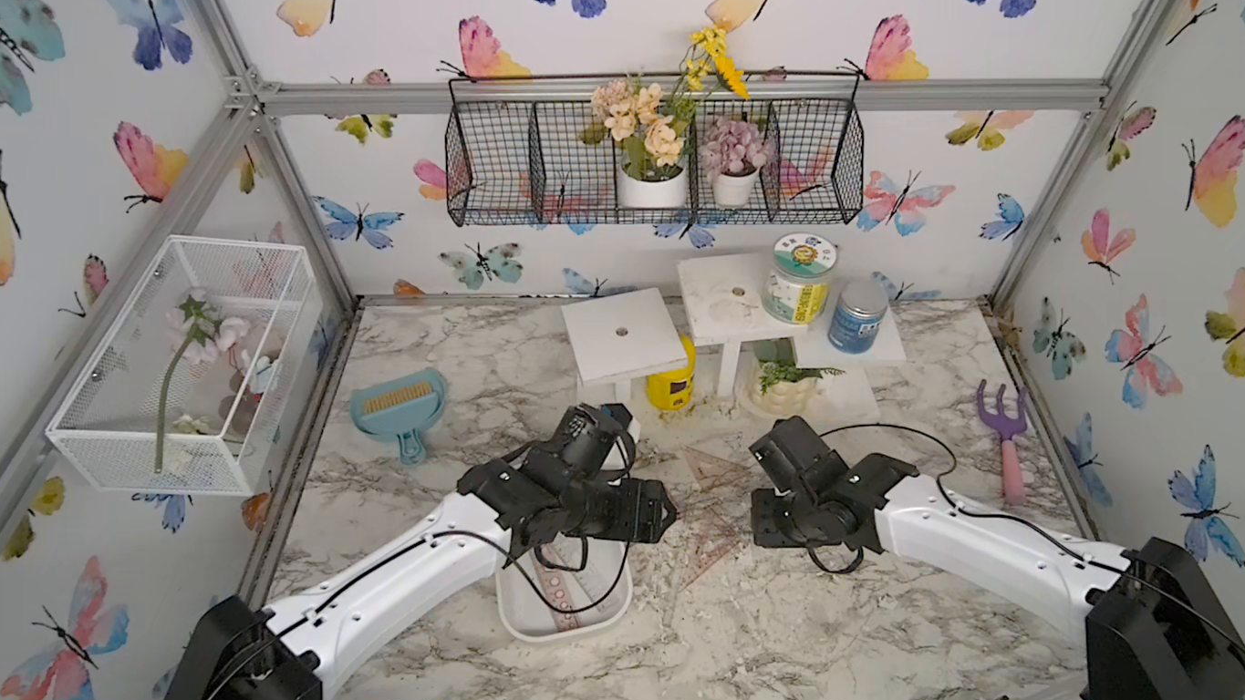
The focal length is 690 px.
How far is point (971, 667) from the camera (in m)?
0.841
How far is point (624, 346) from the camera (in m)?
0.965
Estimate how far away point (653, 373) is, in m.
0.940
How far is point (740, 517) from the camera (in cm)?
97.2
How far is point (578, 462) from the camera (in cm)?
64.7
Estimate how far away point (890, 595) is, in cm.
90.0
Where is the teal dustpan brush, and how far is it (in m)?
(389, 411), 1.065 m
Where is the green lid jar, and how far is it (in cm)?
(797, 287), 84.0 cm
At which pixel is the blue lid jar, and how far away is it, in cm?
(854, 324), 90.3 cm
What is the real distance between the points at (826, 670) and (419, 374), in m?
0.751
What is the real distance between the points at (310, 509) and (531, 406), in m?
0.348
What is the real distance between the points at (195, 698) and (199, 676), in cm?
1.4
